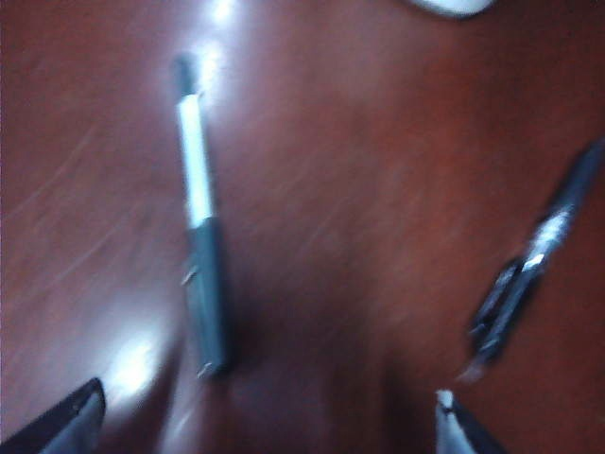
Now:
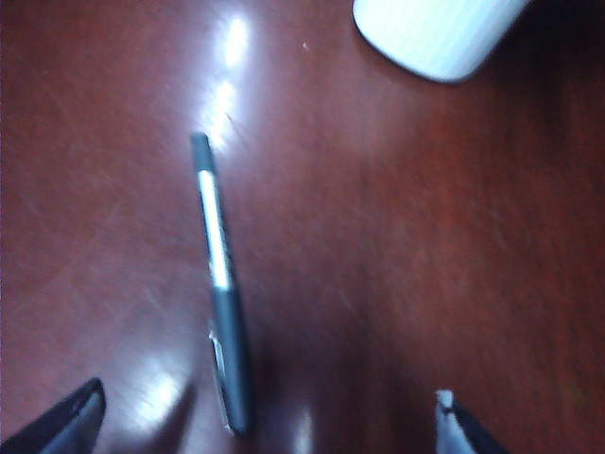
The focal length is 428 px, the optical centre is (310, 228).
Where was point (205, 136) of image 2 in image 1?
[188, 60]
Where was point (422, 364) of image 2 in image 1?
[412, 311]
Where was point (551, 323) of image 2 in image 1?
[549, 275]
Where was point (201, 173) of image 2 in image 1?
[184, 99]
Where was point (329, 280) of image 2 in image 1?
[319, 220]
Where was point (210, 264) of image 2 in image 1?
[188, 195]
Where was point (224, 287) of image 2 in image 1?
[205, 221]
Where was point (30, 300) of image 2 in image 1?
out of view
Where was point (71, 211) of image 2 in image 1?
[40, 133]
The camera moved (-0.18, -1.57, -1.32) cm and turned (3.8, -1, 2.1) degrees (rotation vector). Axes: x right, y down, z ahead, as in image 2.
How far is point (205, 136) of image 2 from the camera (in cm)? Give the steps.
Match in image 1: (188, 60)
Lens distortion: small
With the camera's turn undone = (188, 60) rotated by (-3.8, 1, -2.1) degrees = (193, 97)
Shift in y = 97 - 136 = -39 px
Pixels from centre = 97 - 228 = -131 px
Depth = (focal length × move down - pixels from centre × move ahead) / shift = (428 × (-1.57) - (-131) × (-1.32)) / (-39) = (-671.96 - 172.92) / (-39) = -844.88 / (-39) = 21.7 cm
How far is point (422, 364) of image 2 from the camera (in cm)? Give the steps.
Match in image 1: (412, 311)
Lens distortion: small
With the camera's turn undone = (412, 311) rotated by (-3.8, 1, -2.1) degrees = (425, 337)
Shift in y = 337 - 364 = -27 px
Pixels from centre = 337 - 228 = 109 px
Depth = (focal length × move down - pixels from centre × move ahead) / shift = (428 × (-1.57) - 109 × (-1.32)) / (-27) = (-671.96 - (-143.88)) / (-27) = -528.08 / (-27) = 19.6 cm
